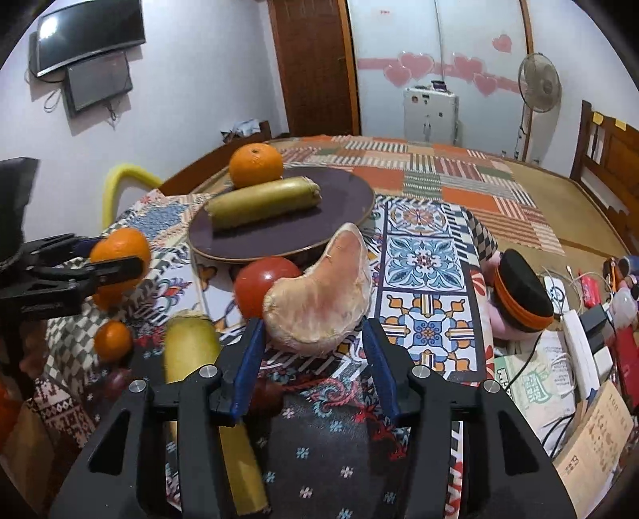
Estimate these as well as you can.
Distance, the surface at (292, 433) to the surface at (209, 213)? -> 19.9 cm.
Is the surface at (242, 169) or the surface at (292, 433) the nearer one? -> The surface at (292, 433).
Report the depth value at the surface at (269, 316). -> 11.0 cm.
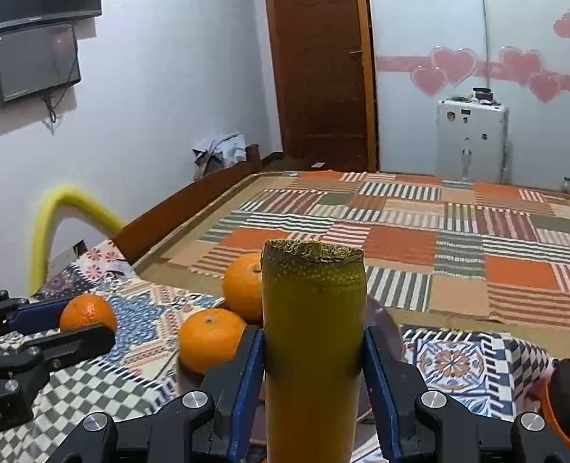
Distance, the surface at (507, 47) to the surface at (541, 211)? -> 121.2 cm.
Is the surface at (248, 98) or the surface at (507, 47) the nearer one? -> The surface at (507, 47).
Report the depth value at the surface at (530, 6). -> 120.6 cm.
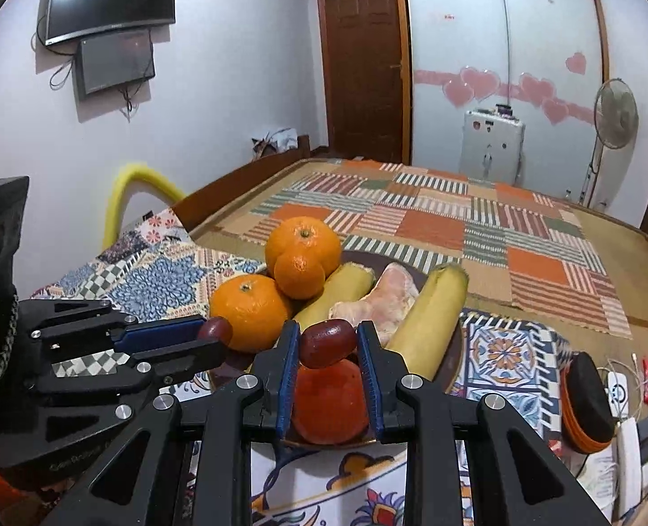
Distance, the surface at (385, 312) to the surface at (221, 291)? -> 11.7 cm.
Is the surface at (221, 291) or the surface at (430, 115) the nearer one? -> The surface at (221, 291).
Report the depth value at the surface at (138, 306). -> 26.7 cm.
